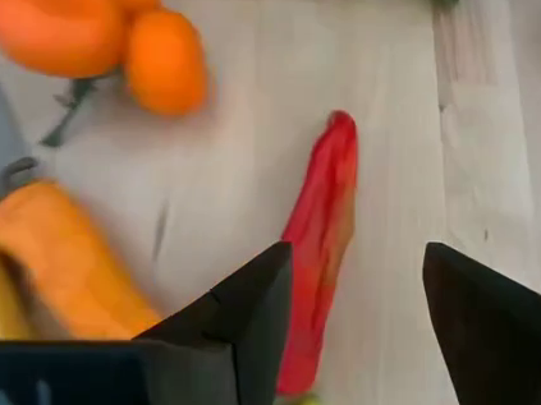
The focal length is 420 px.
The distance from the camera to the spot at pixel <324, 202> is 21 cm.
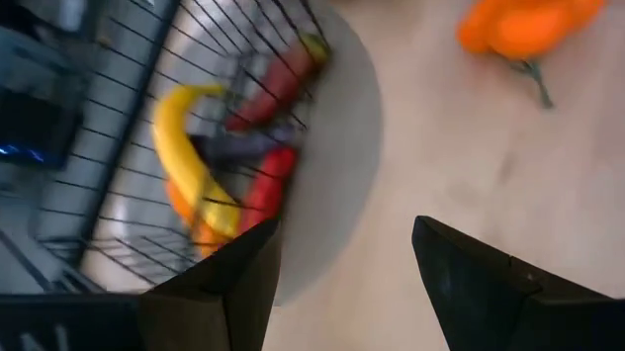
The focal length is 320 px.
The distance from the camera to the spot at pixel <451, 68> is 26 cm.
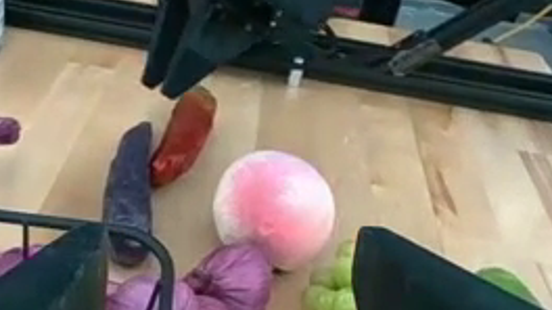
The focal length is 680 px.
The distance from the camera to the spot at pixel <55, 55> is 66 cm.
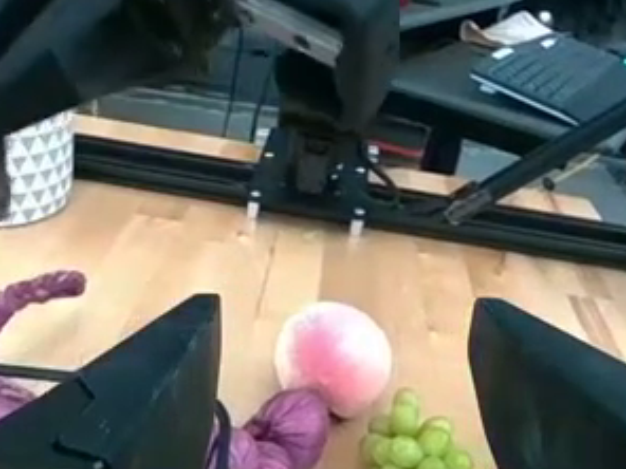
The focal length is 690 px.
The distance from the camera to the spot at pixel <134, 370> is 8 cm.
